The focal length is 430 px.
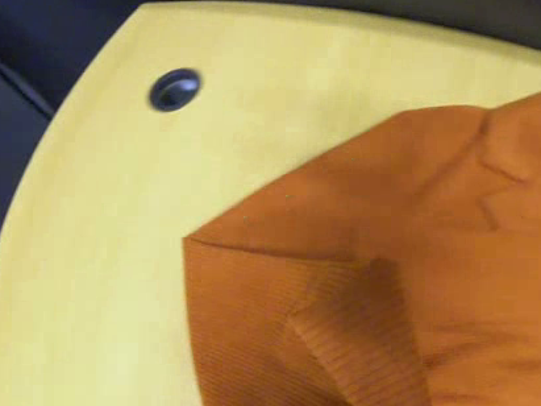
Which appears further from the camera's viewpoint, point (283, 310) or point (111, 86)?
point (111, 86)

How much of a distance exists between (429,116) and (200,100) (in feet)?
0.712

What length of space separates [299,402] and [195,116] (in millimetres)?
295

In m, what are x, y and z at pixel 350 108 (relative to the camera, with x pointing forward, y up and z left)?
(0.364, 0.096, -0.067)

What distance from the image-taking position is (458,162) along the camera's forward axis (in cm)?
31.5

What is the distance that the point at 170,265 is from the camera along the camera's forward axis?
0.346 meters

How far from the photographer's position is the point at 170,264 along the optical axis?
1.137 ft

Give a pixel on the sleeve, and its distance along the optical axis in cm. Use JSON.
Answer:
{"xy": [329, 353], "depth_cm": 12.7}

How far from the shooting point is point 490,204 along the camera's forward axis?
0.297 m

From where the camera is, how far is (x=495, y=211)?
29.4cm

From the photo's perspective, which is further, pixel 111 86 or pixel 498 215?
pixel 111 86

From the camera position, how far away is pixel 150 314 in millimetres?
335

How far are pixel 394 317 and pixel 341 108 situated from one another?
27.8cm

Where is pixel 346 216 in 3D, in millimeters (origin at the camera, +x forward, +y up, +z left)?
(318, -12, -58)

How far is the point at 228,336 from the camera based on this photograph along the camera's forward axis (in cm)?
31.0

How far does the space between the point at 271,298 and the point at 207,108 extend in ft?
0.692

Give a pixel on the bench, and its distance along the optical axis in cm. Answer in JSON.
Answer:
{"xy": [92, 299], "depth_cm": 35.2}

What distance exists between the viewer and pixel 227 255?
33.1 cm
